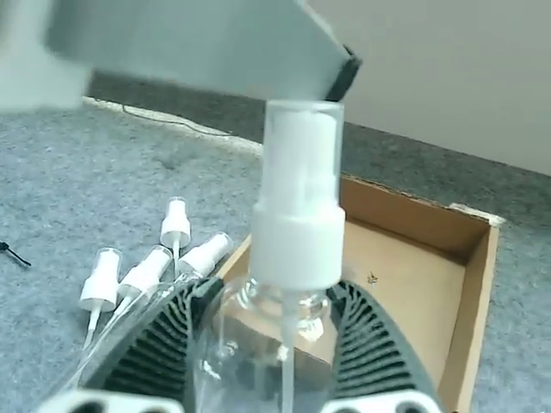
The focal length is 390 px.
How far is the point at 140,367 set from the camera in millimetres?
82

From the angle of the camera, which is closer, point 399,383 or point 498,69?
point 399,383

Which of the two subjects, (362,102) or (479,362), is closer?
(479,362)

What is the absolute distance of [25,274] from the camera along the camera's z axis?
0.29 meters

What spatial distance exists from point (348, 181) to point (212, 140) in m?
0.18

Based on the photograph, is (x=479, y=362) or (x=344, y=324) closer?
(x=344, y=324)

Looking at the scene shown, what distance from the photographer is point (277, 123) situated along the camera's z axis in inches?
3.60

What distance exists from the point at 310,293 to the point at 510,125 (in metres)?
0.38

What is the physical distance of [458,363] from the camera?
0.715 feet

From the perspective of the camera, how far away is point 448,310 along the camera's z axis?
275 mm

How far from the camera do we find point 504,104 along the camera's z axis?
1.265 ft

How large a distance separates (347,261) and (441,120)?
21.6 centimetres

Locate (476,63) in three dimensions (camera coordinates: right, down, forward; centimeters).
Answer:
(18.4, -13.9, 37.5)

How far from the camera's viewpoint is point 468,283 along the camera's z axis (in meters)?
0.28

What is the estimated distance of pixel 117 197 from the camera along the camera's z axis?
0.35 meters

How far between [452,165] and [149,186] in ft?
1.02

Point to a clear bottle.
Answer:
(250,353)

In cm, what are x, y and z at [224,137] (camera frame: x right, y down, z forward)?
(-6.9, -7.9, 43.8)
